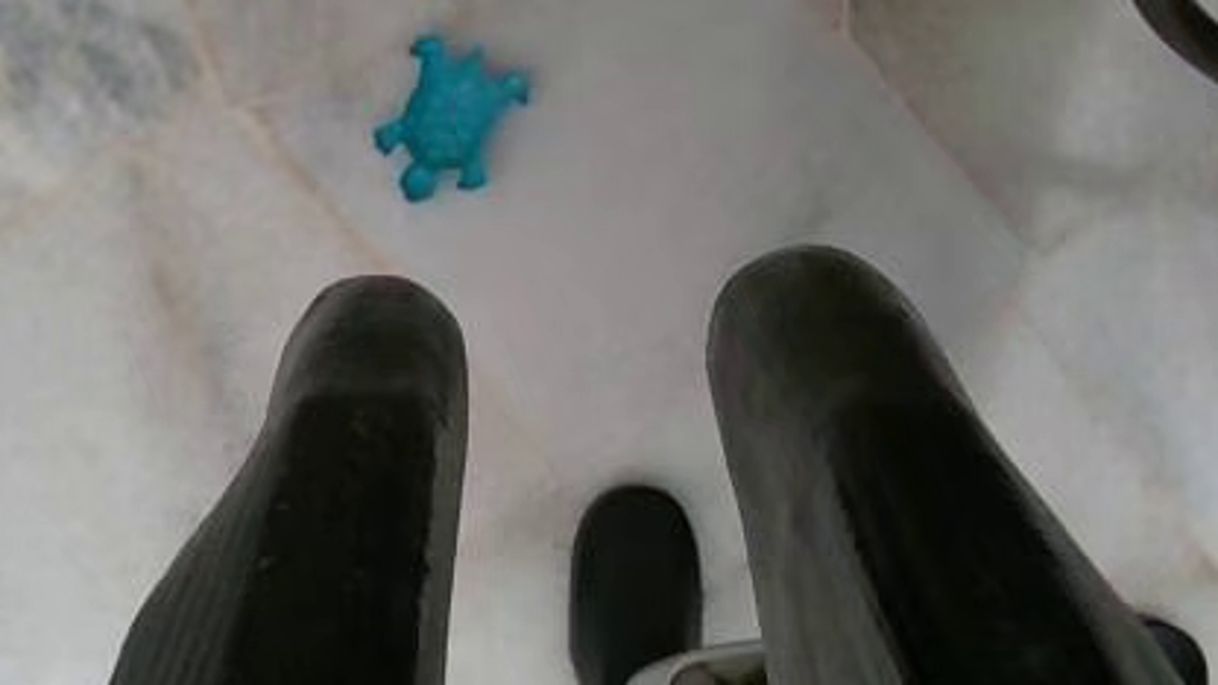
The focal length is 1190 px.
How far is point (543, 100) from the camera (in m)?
0.68
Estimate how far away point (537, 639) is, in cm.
64.9
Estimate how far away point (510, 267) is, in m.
0.67
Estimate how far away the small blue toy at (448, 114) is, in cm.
68.0
